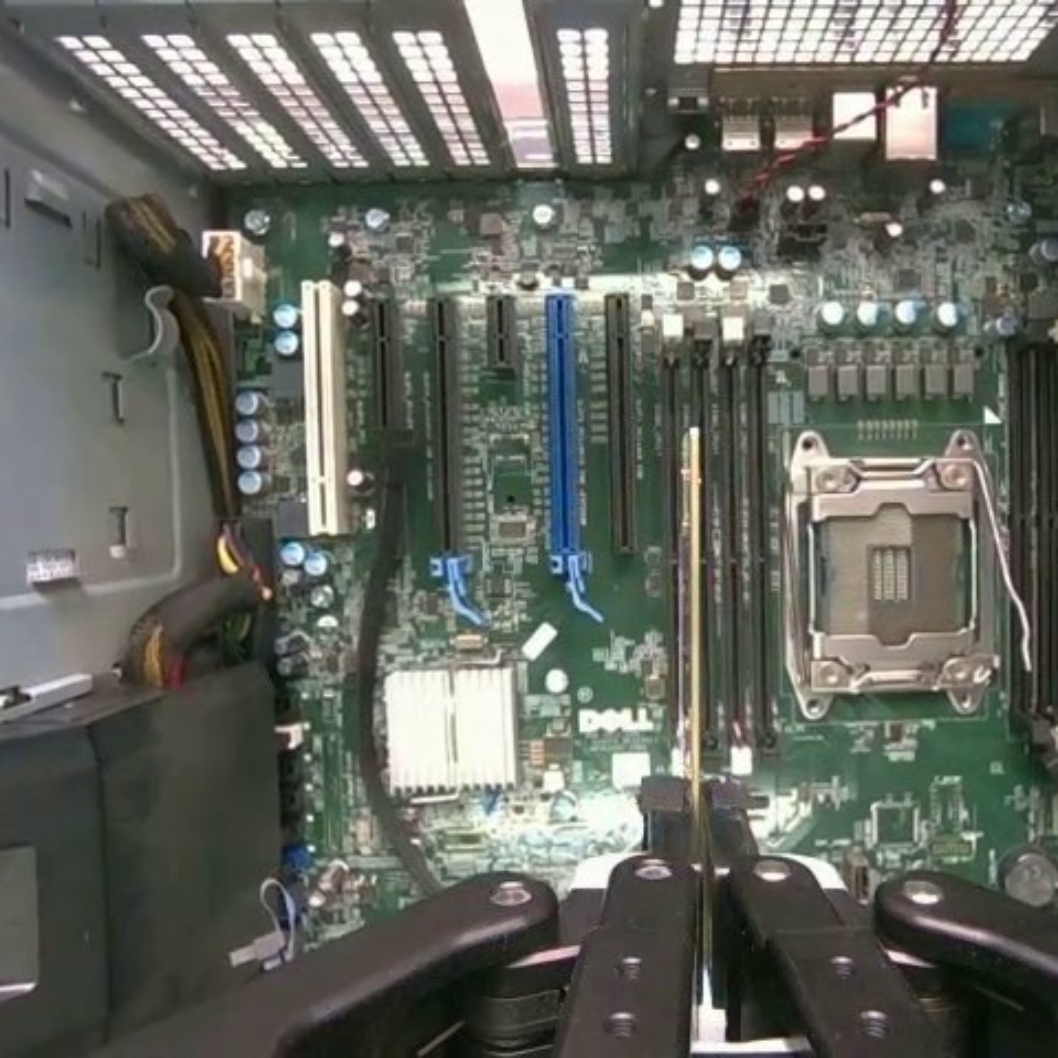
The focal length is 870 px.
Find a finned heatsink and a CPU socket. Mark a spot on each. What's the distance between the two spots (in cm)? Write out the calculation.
Finned heatsink: at (450, 730), depth ≈ 30.4 cm
CPU socket: at (891, 574), depth ≈ 31.1 cm
Offset across the image ≈ 16.5 cm
Depth offset = 31.1 - 30.4 = 0.7 cm
Total distance = sqrt(offset across the image^2 + depth offset^2) = sqrt(16.5^2 + 0.7^2) = 16.5 cm
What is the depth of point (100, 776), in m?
0.194
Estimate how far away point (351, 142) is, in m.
0.271
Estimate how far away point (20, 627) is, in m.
0.204
